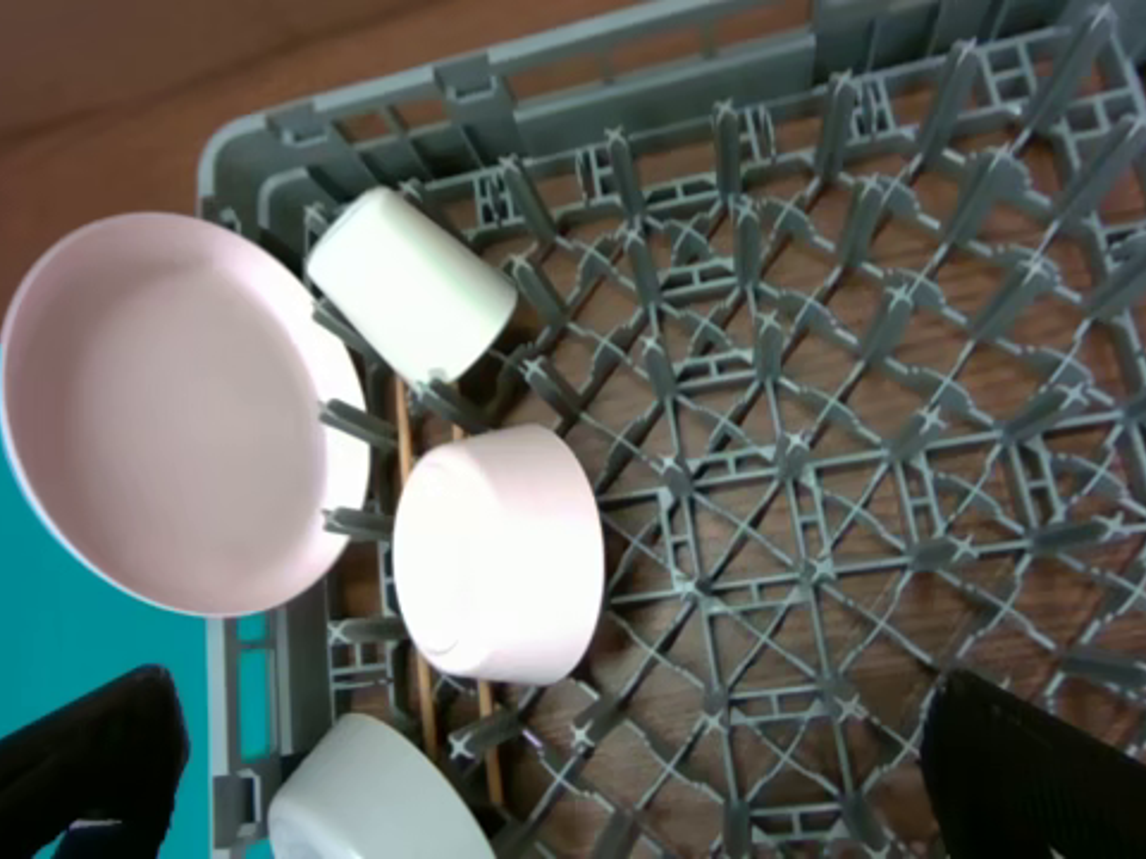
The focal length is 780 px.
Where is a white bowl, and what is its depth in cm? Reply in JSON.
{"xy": [170, 366], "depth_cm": 36.2}
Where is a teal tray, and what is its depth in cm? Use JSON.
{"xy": [8, 631], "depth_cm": 49.6}
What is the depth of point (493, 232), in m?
0.455
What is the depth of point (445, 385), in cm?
37.0
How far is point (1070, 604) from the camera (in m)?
0.346
